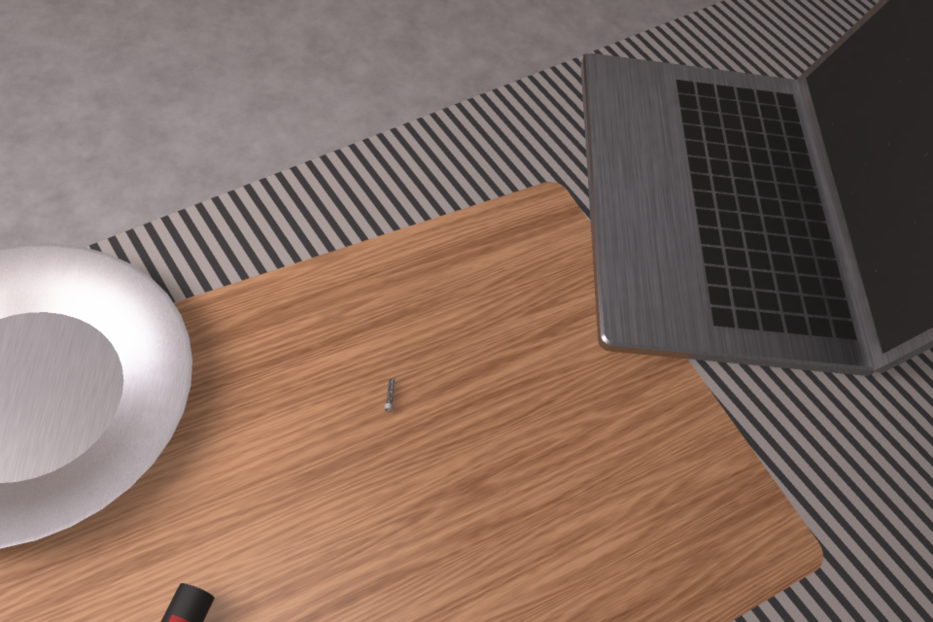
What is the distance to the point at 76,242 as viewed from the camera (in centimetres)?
147.5

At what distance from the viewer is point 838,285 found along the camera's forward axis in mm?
638

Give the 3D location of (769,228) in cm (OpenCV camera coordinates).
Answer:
(24.4, -6.6, 66.0)

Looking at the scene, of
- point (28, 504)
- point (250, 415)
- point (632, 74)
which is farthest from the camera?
point (632, 74)

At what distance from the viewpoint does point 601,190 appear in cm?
66.0

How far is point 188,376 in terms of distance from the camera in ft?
1.697

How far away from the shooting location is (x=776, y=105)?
0.744m

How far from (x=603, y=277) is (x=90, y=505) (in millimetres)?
375

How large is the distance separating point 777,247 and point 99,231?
4.102ft

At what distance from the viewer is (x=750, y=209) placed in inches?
26.34

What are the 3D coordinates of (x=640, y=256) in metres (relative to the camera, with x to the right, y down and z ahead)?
(0.134, -0.042, 0.629)

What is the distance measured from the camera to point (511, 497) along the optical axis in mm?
524

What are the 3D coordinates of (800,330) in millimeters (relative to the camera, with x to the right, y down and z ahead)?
(249, 15, 609)

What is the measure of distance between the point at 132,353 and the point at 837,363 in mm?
494

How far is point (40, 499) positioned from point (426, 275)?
0.947 ft

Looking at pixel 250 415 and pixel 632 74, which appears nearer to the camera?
pixel 250 415

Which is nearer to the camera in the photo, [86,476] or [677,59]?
[86,476]

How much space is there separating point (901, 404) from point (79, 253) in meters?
0.595

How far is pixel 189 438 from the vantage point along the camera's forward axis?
1.696ft

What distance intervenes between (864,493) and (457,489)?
0.920ft

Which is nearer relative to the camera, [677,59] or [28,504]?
[28,504]

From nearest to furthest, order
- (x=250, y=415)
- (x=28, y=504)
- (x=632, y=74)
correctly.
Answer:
(x=28, y=504) < (x=250, y=415) < (x=632, y=74)

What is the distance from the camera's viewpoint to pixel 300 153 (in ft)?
5.439
